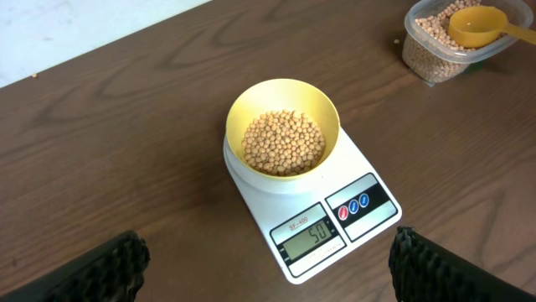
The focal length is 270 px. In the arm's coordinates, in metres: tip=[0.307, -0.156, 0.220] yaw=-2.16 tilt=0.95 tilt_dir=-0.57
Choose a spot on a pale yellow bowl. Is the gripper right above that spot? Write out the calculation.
Pale yellow bowl: pixel (243, 106)
Where the gripper would land: (273, 282)
Offset right in the picture ≈ -0.034 m
Offset up in the picture ≈ 0.177 m
Picture right, in the arm's axes = (cos(yaw), sin(yaw)) = (cos(-2.16), sin(-2.16)) = (-0.556, -0.831)
Picture up, in the arm's axes = (-sin(yaw), cos(yaw)) = (0.831, -0.556)
Move = offset right × picture right + offset up × picture up = -0.034 × (-0.556, -0.831) + 0.177 × (0.831, -0.556) = (0.166, -0.070) m
Goal = tip + move = (0.307, -0.156) + (0.166, -0.070) = (0.473, -0.226) m
Length of the move = √(0.166² + (-0.070)²) = 0.180 m
Lined up (within 0.02 m)? 0.180 ≥ 0.02, so no
